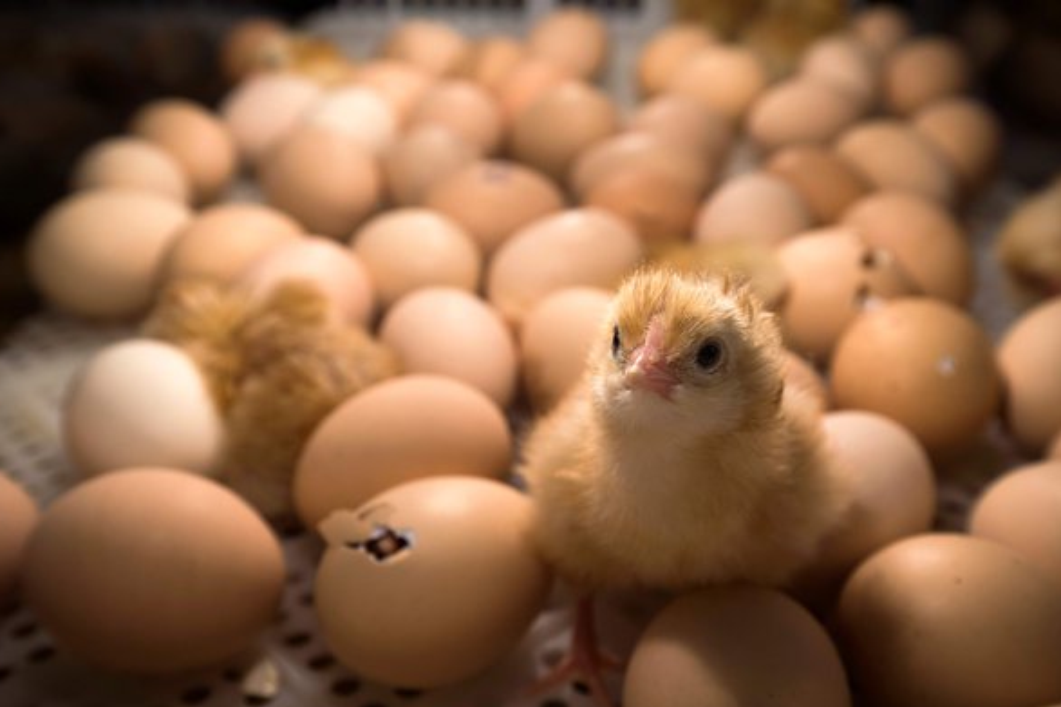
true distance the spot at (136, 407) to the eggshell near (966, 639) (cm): 20.0
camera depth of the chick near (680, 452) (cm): 26.9
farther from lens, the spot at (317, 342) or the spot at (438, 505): spot at (317, 342)
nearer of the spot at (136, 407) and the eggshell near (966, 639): eggshell near (966, 639)
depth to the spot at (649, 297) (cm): 25.8
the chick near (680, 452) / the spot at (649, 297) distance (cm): 3.1
